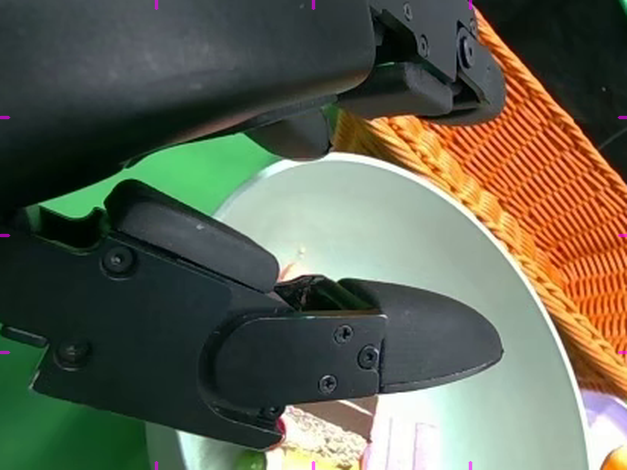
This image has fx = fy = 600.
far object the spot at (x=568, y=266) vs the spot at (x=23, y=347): spot at (x=568, y=266)
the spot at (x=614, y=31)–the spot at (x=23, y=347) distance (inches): 33.7
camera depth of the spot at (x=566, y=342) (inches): 12.9
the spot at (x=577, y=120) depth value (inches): 35.2
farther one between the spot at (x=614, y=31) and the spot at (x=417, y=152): spot at (x=614, y=31)
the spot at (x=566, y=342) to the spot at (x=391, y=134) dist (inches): 6.2
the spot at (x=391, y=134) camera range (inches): 11.8
